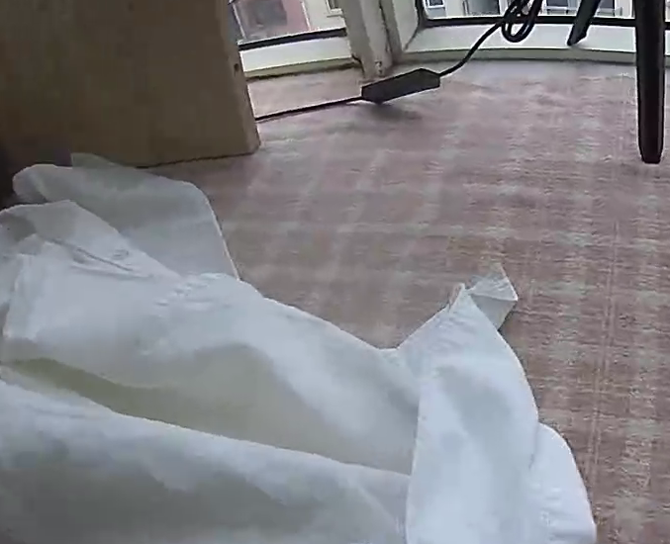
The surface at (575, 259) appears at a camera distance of 32.9 cm.
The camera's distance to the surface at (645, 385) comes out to 25.8 cm.
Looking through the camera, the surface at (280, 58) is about 63.2 cm away.
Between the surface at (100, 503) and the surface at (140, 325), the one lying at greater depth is the surface at (140, 325).
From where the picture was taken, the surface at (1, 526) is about 26.1 cm away.
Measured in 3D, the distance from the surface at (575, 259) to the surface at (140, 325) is 23.8 cm.
